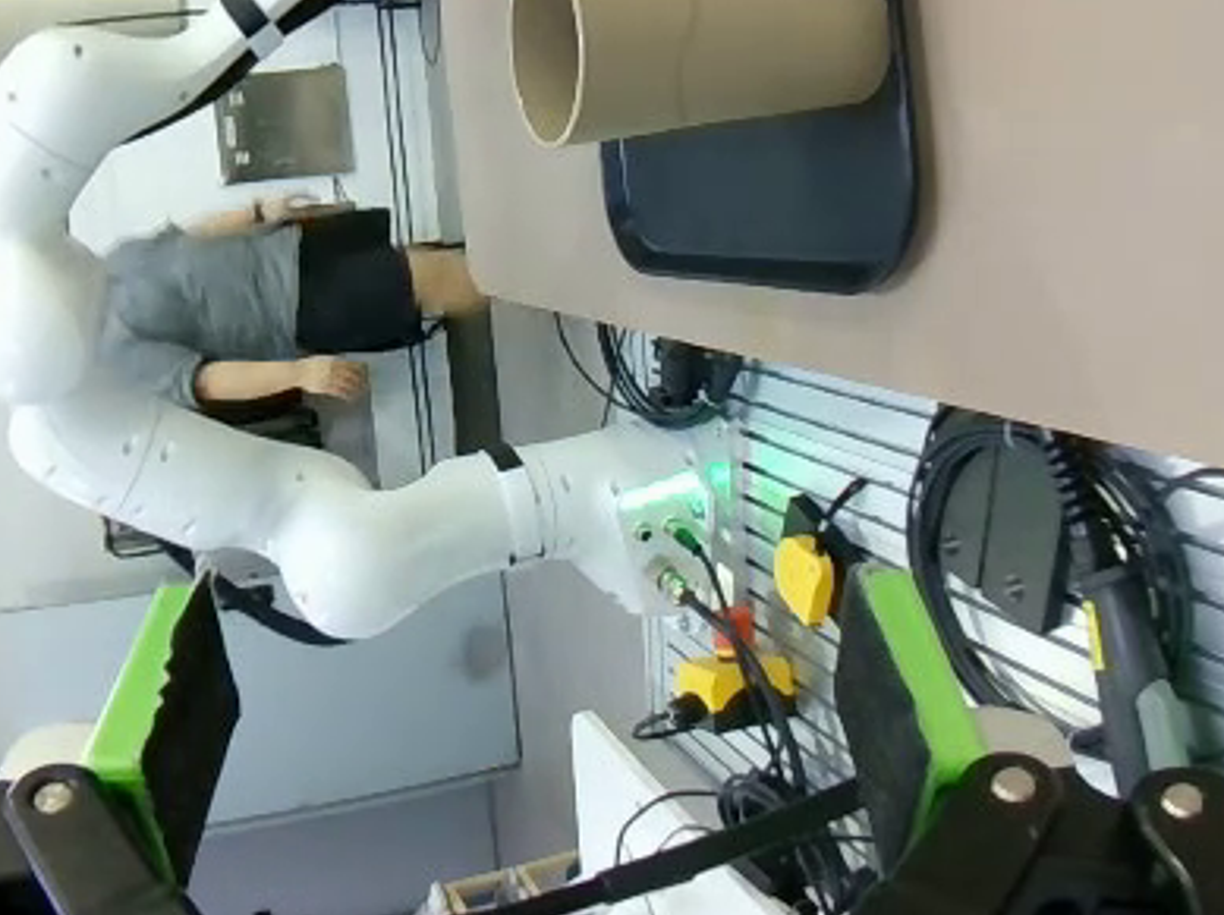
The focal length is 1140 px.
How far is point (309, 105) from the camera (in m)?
4.218
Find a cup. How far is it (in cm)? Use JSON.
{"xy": [634, 42], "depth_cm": 43.6}
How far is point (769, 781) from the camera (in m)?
0.891
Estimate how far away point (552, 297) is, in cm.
95.7
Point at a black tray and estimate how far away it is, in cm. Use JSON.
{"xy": [794, 199], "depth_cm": 58.4}
